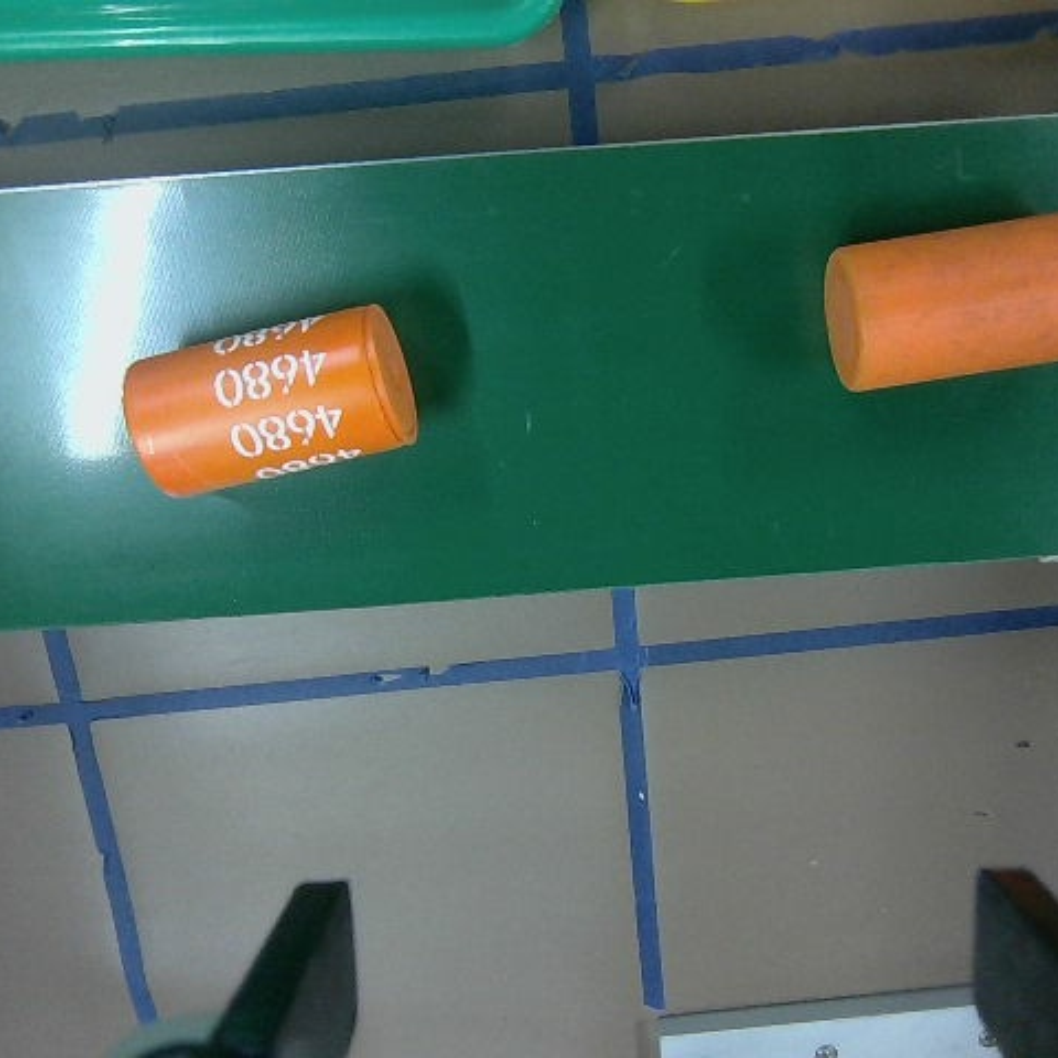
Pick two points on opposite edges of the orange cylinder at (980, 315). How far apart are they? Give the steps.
True size ≈ 4.5 cm
Opposite edges: (967, 229), (989, 370)
Size in the image = sqrt((989 - 967)^2 + (370 - 229)^2) = 143 px
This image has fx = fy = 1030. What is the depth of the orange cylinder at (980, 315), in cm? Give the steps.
Distance = focal length * true size / size in the image = 1030 * 4.5 / 143 = 32.4 cm
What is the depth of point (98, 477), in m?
0.352
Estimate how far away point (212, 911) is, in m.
0.481
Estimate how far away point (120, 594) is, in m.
0.361
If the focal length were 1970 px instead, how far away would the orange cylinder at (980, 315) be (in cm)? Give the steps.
Distance = focal length * true size / size in the image = 1970 * 4.5 / 143 = 62.0 cm
